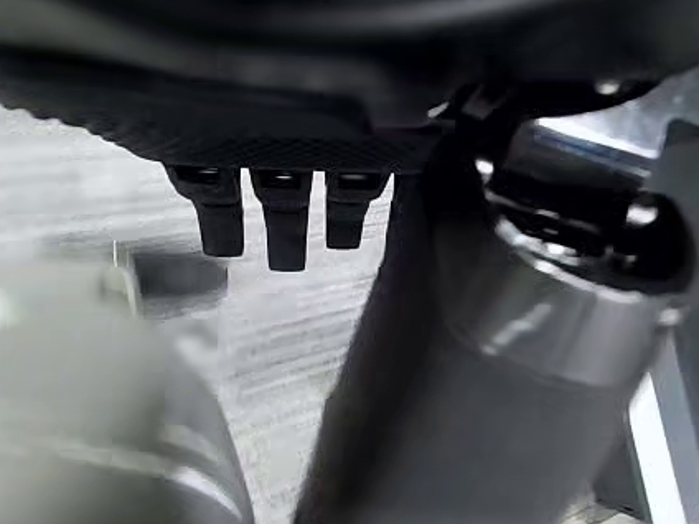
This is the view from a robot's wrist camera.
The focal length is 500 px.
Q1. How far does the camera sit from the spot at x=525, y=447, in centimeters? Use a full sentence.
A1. The z-distance from the camera to the spot at x=525, y=447 is 6.7 cm.

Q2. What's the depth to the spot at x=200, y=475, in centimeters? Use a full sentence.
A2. Along the camera's viewing axis, the spot at x=200, y=475 is 16.6 cm out.

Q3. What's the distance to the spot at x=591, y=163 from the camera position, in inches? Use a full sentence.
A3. From where the picture was taken, the spot at x=591, y=163 is about 2.5 in away.

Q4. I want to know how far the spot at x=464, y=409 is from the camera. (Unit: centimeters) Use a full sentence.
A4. In this image, the depth of the spot at x=464, y=409 is roughly 6.6 cm.

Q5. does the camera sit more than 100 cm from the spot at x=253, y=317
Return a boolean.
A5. False

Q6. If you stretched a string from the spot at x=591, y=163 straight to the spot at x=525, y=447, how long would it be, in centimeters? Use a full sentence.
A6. The actual distance between the spot at x=591, y=163 and the spot at x=525, y=447 is close to 3.8 cm.

